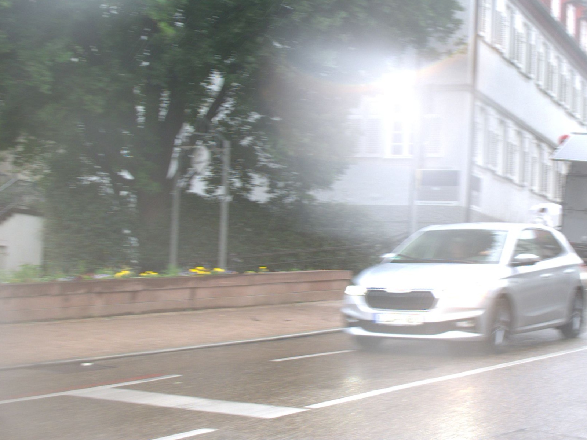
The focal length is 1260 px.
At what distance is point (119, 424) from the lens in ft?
29.1

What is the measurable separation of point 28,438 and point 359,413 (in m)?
2.55

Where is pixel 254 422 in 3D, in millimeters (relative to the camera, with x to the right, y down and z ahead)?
(-275, 1425, 8907)

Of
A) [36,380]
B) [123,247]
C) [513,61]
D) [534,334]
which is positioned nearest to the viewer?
[36,380]

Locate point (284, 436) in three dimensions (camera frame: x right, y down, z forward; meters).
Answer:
(-0.06, 1.43, 8.36)

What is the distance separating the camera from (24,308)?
15.3m

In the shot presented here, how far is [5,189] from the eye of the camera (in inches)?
1709

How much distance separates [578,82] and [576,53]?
907 mm

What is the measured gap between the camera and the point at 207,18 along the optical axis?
20191 millimetres

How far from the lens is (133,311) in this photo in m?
16.7

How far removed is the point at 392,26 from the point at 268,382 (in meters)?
10.3

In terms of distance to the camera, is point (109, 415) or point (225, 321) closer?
point (109, 415)

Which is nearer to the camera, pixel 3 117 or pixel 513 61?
pixel 3 117

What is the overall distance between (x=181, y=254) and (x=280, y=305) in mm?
4559

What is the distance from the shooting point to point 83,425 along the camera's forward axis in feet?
28.8

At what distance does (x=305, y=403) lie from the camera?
984cm

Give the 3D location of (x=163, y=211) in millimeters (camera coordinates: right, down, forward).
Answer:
(-2416, -162, 23255)

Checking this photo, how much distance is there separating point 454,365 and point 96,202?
1127 cm

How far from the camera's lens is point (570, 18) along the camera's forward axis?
40.4 metres

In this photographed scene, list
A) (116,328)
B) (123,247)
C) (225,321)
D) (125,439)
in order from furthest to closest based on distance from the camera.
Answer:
(123,247), (225,321), (116,328), (125,439)

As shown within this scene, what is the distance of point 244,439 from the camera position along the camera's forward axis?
27.4 ft

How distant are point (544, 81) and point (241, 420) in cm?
2670

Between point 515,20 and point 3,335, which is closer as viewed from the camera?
point 3,335
